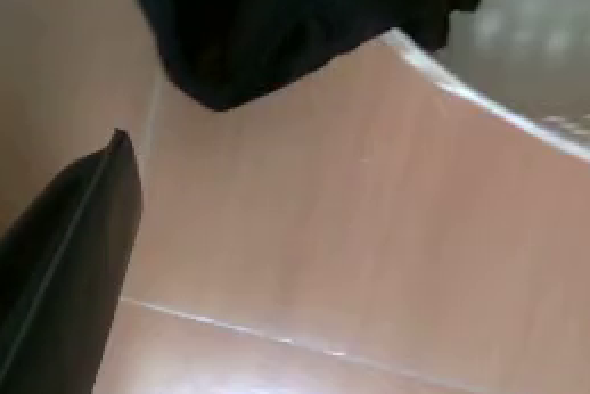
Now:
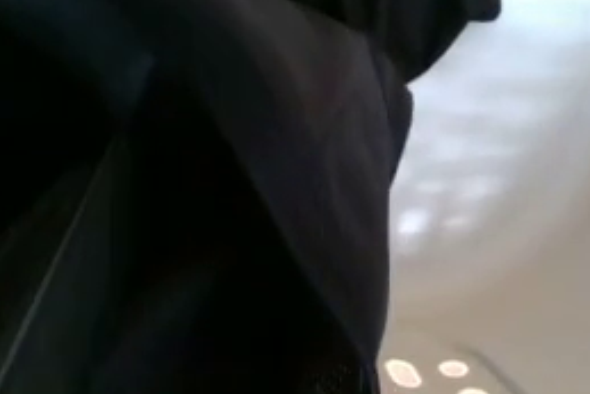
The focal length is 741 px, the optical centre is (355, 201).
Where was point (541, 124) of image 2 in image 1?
out of view
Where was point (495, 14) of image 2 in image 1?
out of view
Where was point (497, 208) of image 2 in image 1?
out of view
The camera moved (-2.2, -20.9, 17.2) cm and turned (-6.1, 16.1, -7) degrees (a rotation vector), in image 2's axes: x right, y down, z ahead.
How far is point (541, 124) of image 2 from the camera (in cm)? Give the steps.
Match in image 1: out of view, so can't triangulate
Estimated depth: about 47.3 cm
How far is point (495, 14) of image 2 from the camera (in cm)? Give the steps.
Match in image 1: out of view, so can't triangulate
Estimated depth: about 44.3 cm
